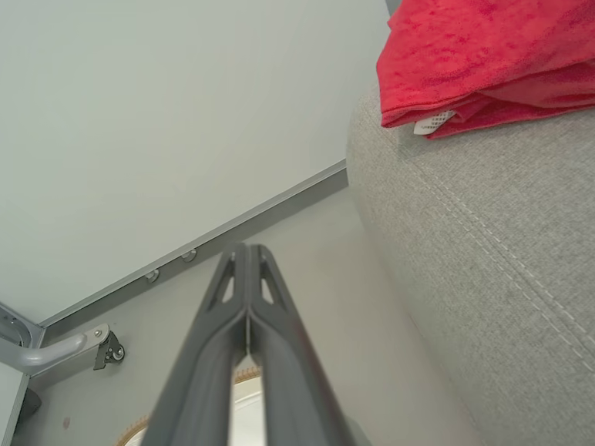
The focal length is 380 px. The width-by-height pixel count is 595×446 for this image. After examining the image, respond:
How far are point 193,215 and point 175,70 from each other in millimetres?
282

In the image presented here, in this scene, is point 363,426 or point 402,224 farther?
point 363,426

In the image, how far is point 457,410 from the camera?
464 mm

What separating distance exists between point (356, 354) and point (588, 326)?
1.318 ft

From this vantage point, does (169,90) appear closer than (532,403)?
No

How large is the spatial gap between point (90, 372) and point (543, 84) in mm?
867

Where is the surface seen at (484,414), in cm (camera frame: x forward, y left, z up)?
(25.4, -11.6, -12.0)

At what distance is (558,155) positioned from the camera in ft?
0.729

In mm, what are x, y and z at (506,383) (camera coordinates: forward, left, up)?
(217, -110, -85)

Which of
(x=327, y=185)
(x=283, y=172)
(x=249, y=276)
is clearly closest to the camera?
(x=249, y=276)

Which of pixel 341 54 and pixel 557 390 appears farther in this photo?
pixel 341 54

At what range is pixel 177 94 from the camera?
23.11 inches

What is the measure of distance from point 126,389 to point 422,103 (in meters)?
0.704

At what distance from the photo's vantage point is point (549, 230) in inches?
8.16

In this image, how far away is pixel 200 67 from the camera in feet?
1.881

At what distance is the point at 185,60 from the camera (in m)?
0.561

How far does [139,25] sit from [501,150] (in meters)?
0.502

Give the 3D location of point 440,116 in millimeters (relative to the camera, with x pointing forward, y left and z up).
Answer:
(273, -95, 72)

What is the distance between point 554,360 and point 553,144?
0.376 feet

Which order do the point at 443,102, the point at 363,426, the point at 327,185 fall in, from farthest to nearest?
the point at 327,185
the point at 363,426
the point at 443,102

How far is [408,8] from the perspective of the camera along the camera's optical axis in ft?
0.855

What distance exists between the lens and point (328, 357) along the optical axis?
22.41 inches

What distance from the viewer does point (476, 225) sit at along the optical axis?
0.784ft
